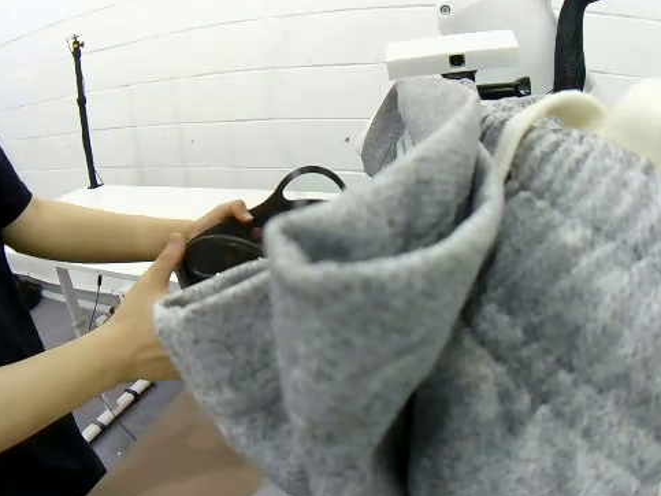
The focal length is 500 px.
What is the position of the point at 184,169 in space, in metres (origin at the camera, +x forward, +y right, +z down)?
(2.087, -0.641, -0.344)

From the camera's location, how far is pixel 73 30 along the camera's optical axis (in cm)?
204.1

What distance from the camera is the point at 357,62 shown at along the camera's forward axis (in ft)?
5.418

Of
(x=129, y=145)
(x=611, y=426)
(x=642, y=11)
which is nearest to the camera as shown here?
(x=611, y=426)

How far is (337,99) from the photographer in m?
1.723

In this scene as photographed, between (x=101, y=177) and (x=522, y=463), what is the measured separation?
2.571 meters

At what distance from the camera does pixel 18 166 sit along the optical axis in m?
2.585

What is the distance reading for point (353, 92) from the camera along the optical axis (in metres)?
1.691

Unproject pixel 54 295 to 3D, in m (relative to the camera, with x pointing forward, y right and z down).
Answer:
(2.810, -1.764, 0.282)

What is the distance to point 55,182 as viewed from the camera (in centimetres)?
248.7

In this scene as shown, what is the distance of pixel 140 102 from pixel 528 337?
7.478 ft

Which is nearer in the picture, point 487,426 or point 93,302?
point 487,426

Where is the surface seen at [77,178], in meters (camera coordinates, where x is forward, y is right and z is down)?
(2.398, -1.354, -0.375)

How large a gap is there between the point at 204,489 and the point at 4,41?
2.878m

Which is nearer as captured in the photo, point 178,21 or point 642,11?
point 642,11

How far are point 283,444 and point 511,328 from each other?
36 millimetres

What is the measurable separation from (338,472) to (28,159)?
308.0 cm

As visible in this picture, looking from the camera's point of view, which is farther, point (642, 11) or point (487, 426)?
point (642, 11)

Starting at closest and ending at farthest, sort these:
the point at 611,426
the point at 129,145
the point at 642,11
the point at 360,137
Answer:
1. the point at 611,426
2. the point at 642,11
3. the point at 360,137
4. the point at 129,145

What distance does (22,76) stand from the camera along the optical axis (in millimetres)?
2287

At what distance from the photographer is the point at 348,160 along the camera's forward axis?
5.836ft

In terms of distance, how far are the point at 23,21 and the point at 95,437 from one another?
7.026 feet

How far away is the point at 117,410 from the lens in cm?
175.2
